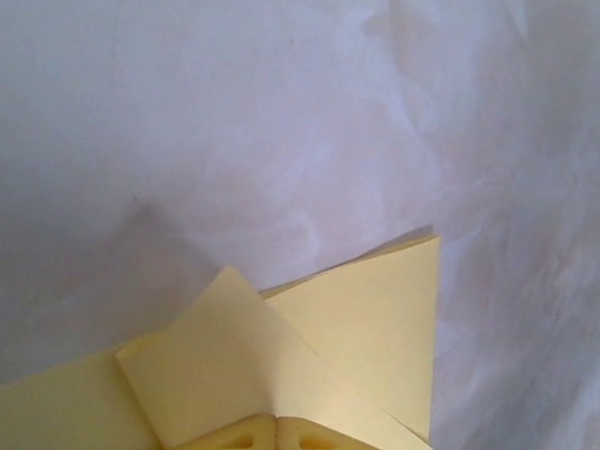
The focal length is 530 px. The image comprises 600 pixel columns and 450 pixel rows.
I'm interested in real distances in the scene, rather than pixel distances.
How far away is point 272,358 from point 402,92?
0.056m

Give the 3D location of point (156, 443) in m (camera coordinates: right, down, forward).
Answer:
(-0.021, 0.032, 0.076)

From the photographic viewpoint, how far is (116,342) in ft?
0.228

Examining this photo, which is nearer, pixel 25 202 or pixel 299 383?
pixel 25 202

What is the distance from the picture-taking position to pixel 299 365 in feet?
0.314

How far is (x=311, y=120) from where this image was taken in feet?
0.292

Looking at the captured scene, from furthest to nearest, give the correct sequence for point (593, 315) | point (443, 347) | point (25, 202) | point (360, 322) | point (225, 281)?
point (593, 315)
point (443, 347)
point (360, 322)
point (225, 281)
point (25, 202)

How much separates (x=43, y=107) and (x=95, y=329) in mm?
28

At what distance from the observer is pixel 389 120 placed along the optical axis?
10.4cm

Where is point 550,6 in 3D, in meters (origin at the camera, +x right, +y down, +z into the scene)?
(0.066, -0.058, 0.145)

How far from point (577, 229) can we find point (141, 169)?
0.169 meters

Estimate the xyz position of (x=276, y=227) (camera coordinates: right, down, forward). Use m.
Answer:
(-0.004, 0.000, 0.087)

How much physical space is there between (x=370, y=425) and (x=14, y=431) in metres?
0.077

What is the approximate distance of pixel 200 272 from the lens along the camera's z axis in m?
0.078

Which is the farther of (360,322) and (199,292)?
(360,322)

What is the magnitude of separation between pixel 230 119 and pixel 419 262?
6.1cm

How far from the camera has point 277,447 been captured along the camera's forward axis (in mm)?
77

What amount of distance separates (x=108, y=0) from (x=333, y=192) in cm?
4.8

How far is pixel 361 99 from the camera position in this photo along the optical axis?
0.097m

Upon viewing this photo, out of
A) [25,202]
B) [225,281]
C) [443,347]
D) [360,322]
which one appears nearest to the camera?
[25,202]

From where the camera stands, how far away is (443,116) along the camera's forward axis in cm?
11.7

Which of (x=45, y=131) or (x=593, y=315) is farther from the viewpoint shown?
(x=593, y=315)

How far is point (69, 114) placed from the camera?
0.061 meters
